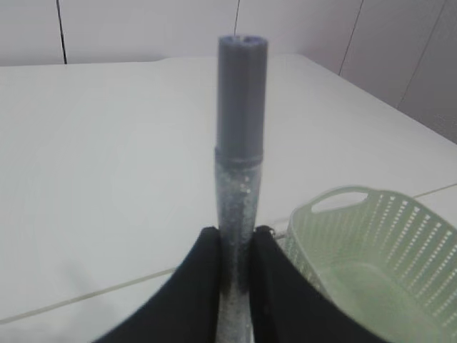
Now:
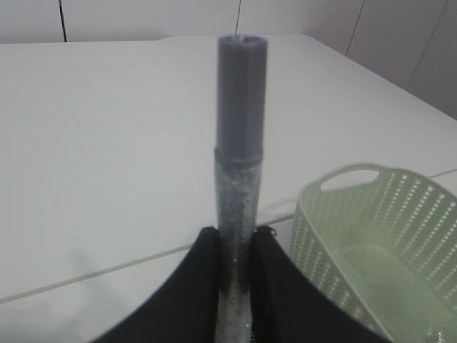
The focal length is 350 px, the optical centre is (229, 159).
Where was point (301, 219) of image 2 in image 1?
[292, 240]
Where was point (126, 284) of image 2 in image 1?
[124, 304]
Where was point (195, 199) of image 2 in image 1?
[192, 219]
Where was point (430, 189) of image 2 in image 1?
[416, 209]
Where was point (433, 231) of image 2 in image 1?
[421, 250]
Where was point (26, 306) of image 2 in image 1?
[28, 326]
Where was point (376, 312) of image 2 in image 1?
hidden
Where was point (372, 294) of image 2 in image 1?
[363, 312]
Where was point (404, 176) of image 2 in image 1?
[392, 198]
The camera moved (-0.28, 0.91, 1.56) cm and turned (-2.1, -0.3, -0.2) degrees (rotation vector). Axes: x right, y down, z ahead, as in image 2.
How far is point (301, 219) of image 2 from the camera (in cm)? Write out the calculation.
In image 1: (292, 240)
Lens distortion: small
Without the rotation = (292, 240) rotated by (2.1, 0.3, 0.2) degrees = (293, 227)
Disparity in x = 293 - 301 = -8 px, too small to triangulate
Depth by eye ≈ 27.5 cm
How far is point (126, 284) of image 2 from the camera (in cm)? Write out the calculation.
In image 1: (124, 304)
Lens distortion: small
Without the rotation = (124, 304) rotated by (2.1, 0.3, 0.2) degrees = (127, 289)
Disparity in y = 289 - 284 = 5 px, too small to triangulate
Depth by eye ≈ 30.8 cm
